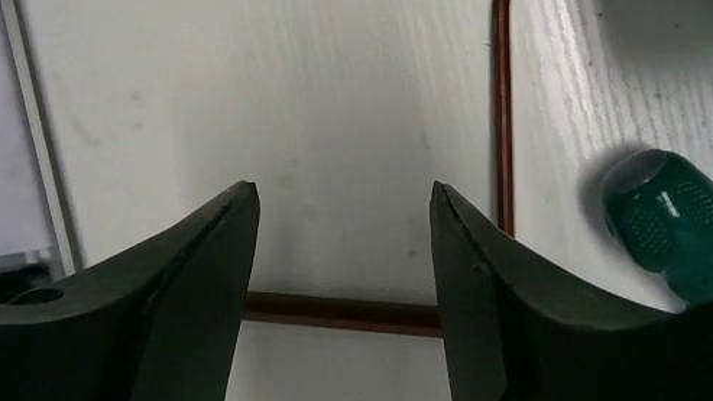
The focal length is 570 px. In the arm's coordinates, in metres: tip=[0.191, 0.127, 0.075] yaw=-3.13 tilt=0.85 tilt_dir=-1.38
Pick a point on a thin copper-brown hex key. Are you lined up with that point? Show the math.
Thin copper-brown hex key: pixel (352, 314)
Where the gripper would land if it went straight down: (384, 169)
Offset right in the picture ~ -0.012 m
Offset up in the picture ~ -0.056 m
Picture right, in the arm's axes = (cos(yaw), sin(yaw)) = (cos(-3.13), sin(-3.13)) = (-1.000, -0.012)
Picture up, in the arm's axes = (-sin(yaw), cos(yaw)) = (0.012, -1.000)
Move = offset right * picture right + offset up * picture up = -0.012 * (-1.000, -0.012) + (-0.056) * (0.012, -1.000) = (0.011, 0.056) m
New position = tip + move = (0.191, 0.127) + (0.011, 0.056) = (0.202, 0.183) m
Length of the move = sqrt(0.011**2 + 0.056**2) = 0.057 m
Lined up (within 0.02 m)? 0.057 >= 0.02, so no
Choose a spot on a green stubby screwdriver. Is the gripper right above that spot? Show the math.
Green stubby screwdriver: pixel (665, 212)
Where the gripper would land if it went straight down: (384, 169)
Offset right in the picture ~ 0.089 m
Offset up in the picture ~ -0.006 m
Picture right, in the arm's axes = (cos(yaw), sin(yaw)) = (cos(-3.13), sin(-3.13)) = (-1.000, -0.012)
Picture up, in the arm's axes = (-sin(yaw), cos(yaw)) = (0.012, -1.000)
Move = offset right * picture right + offset up * picture up = 0.089 * (-1.000, -0.012) + (-0.006) * (0.012, -1.000) = (-0.089, 0.005) m
New position = tip + move = (0.191, 0.127) + (-0.089, 0.005) = (0.102, 0.132) m
Length of the move = sqrt((-0.089)**2 + 0.005**2) = 0.089 m
Lined up (within 0.02 m)? 0.089 >= 0.02, so no
